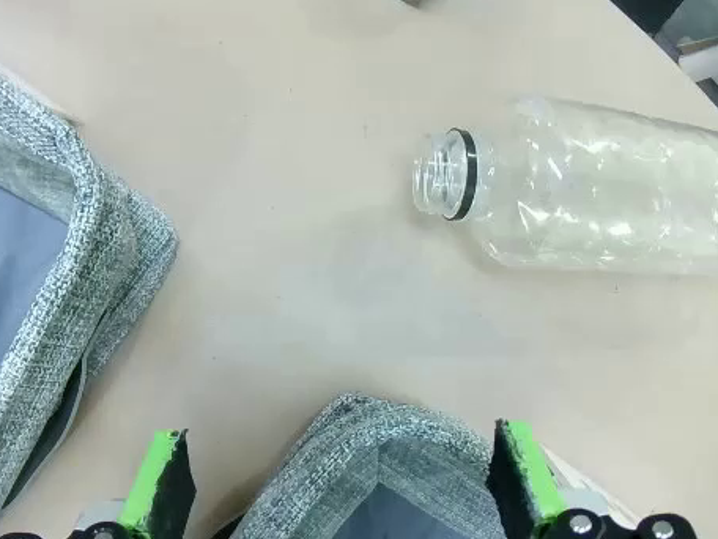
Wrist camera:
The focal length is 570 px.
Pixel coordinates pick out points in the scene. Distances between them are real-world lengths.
Q: Between the point at 315,207 and the point at 96,483, how far is it?
A: about 17.1 cm
Q: Say the depth of the point at 98,260.
A: about 16.6 cm
Q: Does the point at 3,276 appear deeper in the image than the point at 584,413?
A: nope
Q: Which is closer: the point at 96,483, the point at 441,268?
A: the point at 96,483
Q: Quick one: depth of the point at 495,512?
A: about 25.5 cm
Q: Depth to the point at 315,207, please.
A: about 27.7 cm
Q: distance from the point at 584,413 to the point at 3,276?
A: about 30.8 cm
Q: Could you tell me how far apart the point at 495,512 and the point at 98,260 really are?
A: about 21.2 cm
